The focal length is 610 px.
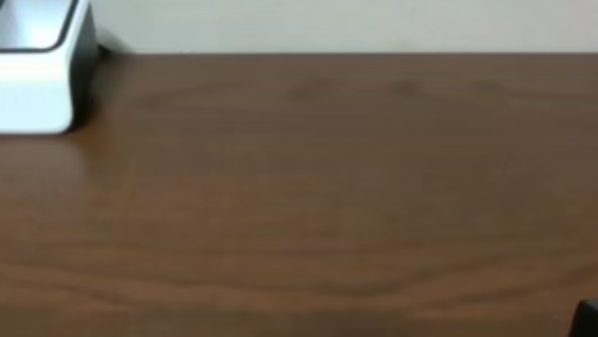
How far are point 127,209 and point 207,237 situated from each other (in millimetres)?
62

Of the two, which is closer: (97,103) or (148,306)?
(148,306)

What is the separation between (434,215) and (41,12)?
0.349m

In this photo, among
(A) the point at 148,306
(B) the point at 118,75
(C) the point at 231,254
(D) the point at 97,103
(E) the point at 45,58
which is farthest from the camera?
(B) the point at 118,75

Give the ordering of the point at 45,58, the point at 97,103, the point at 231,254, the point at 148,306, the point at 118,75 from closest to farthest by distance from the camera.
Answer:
1. the point at 148,306
2. the point at 231,254
3. the point at 45,58
4. the point at 97,103
5. the point at 118,75

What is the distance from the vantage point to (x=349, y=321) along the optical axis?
0.317m

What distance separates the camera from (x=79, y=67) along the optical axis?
47.8 centimetres

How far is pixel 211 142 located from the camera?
0.460 metres

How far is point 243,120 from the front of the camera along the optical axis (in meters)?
0.491

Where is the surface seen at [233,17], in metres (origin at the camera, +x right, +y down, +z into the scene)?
(-0.065, -0.148, 0.584)

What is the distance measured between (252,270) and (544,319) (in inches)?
6.08

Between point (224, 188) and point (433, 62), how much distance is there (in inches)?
10.98

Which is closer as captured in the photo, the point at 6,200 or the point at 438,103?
the point at 6,200

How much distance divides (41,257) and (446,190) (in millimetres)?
261

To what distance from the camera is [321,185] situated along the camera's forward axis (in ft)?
1.367

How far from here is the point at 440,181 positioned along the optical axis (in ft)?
1.382

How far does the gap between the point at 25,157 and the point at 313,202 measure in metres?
0.222

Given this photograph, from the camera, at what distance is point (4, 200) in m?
0.397

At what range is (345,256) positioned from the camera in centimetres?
35.8

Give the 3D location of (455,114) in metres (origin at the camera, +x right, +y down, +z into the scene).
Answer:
(0.126, -0.044, 0.501)

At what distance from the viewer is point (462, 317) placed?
32.0 cm

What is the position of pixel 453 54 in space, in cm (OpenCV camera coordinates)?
(15.0, -11.2, 60.3)
